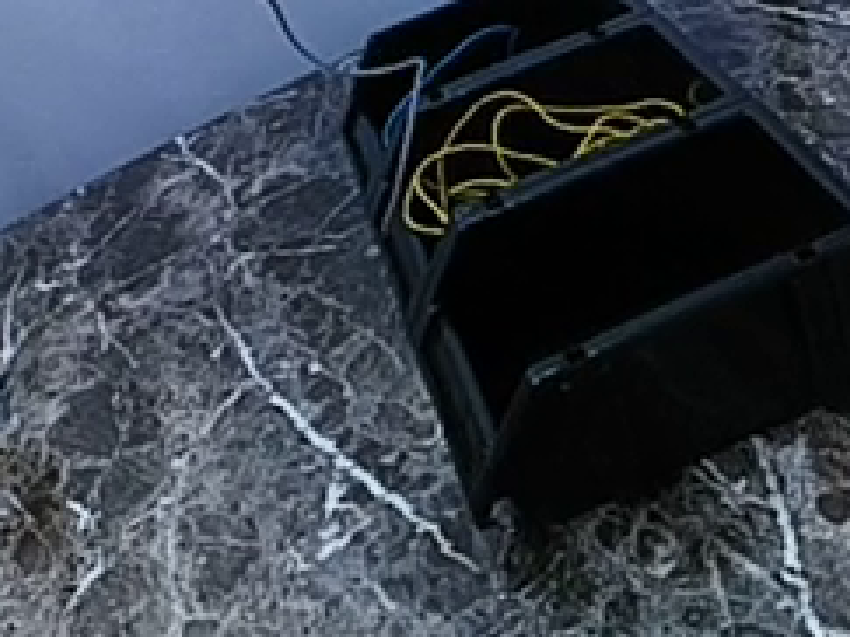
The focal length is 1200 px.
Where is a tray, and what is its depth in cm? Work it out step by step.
Location: (631, 243)
Edge pixels: (595, 161), (715, 448)
Size in the image = √((715 - 595)² + (448 - 161)²) = 311 px
True size ≈ 13.0 cm
Depth = focal length × true size / size in the image = 1200 × 13.0 / 311 = 50.2 cm
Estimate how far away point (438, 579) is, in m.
0.45
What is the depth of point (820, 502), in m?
0.43
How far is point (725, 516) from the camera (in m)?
0.44
